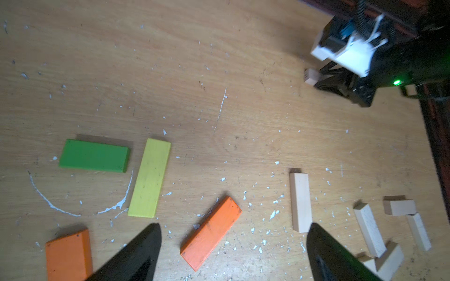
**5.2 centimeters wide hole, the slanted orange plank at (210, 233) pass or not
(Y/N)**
Y.

